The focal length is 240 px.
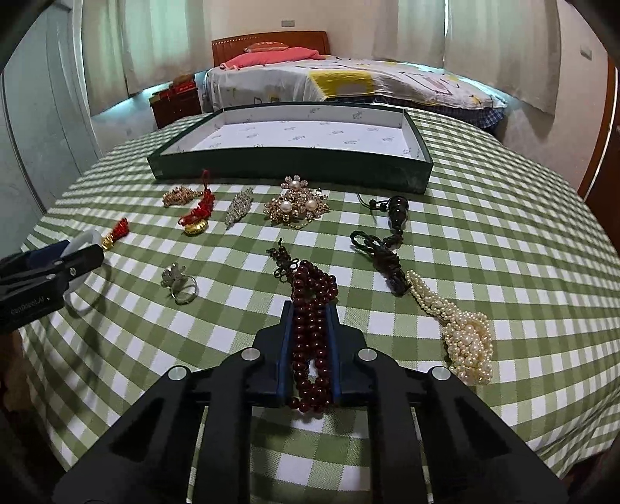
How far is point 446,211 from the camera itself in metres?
0.19

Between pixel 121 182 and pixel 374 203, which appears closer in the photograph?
pixel 374 203

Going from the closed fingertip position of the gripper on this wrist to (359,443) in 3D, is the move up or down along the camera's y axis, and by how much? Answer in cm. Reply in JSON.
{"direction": "down", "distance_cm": 5.2}

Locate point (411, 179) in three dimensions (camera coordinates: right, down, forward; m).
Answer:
(0.094, -0.065, 0.199)

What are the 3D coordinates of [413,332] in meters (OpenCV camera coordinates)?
(0.059, 0.047, 0.120)

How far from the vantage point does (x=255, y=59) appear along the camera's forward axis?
1590 millimetres

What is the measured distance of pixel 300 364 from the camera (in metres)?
0.10

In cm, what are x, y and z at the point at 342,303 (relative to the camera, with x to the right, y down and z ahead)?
(1.9, 3.2, 13.7)

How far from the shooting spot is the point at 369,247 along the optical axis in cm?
16.0

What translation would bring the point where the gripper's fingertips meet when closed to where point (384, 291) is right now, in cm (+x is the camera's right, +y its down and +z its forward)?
(4.5, -1.1, 1.1)

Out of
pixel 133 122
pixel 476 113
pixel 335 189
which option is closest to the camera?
pixel 335 189

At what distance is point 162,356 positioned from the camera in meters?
0.11

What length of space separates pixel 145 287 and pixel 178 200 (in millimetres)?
106

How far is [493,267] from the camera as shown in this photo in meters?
0.14

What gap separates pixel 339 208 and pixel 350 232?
0.099 ft

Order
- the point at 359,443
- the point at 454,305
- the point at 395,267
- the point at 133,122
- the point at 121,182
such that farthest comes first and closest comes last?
the point at 133,122 > the point at 121,182 > the point at 395,267 > the point at 454,305 > the point at 359,443

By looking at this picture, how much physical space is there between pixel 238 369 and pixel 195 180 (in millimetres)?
247

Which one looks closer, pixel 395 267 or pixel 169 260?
pixel 395 267

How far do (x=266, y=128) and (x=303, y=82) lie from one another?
1.103ft

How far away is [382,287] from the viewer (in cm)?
14.3

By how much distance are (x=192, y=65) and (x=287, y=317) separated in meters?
2.65

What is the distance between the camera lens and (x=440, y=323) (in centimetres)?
12.2

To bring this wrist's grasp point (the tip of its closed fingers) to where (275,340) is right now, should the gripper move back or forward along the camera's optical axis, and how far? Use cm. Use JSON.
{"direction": "back", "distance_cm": 4.4}

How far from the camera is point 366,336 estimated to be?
0.398 feet

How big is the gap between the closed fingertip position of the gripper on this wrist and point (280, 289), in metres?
0.03

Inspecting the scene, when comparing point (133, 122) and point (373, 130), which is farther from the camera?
point (133, 122)

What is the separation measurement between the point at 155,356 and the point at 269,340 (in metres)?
0.09
